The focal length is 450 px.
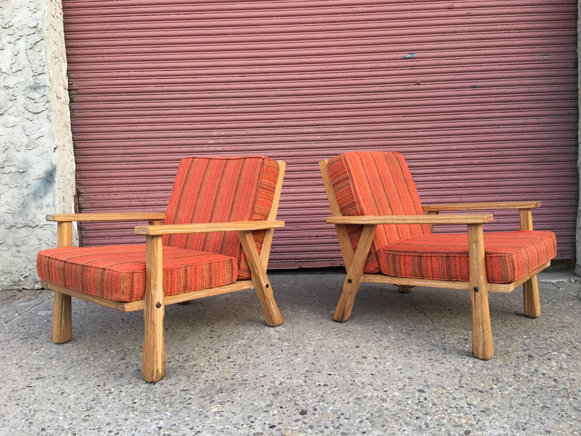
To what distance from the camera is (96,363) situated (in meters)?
2.18

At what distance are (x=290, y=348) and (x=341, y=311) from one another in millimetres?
493

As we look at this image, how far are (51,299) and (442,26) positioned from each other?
3.96 metres

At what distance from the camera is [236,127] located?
401cm

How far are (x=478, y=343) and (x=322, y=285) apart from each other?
1.74 meters

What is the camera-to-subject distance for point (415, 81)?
3.94 meters

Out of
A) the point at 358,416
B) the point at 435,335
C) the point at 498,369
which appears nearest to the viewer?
the point at 358,416

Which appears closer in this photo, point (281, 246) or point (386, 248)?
point (386, 248)

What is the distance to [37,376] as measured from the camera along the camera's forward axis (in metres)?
2.05

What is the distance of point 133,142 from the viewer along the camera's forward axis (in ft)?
13.2

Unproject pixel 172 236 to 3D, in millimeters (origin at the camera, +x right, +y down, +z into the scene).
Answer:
(-772, 122, 2932)

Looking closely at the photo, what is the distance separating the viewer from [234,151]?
13.2ft

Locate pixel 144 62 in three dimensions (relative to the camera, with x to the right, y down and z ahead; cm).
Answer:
(-129, -138, 398)

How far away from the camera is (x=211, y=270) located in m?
2.27

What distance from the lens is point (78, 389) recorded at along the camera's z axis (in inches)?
75.1

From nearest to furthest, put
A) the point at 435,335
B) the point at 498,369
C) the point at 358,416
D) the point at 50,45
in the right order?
1. the point at 358,416
2. the point at 498,369
3. the point at 435,335
4. the point at 50,45

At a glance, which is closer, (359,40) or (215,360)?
(215,360)

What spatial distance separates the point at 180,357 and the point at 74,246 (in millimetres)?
1932

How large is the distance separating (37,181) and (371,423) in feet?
10.8

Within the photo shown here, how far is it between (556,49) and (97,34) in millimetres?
4003

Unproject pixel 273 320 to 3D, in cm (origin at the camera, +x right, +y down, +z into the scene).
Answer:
(-10, 61, 265)

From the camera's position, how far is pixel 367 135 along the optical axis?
4.00 meters

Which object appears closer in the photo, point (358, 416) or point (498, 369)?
point (358, 416)
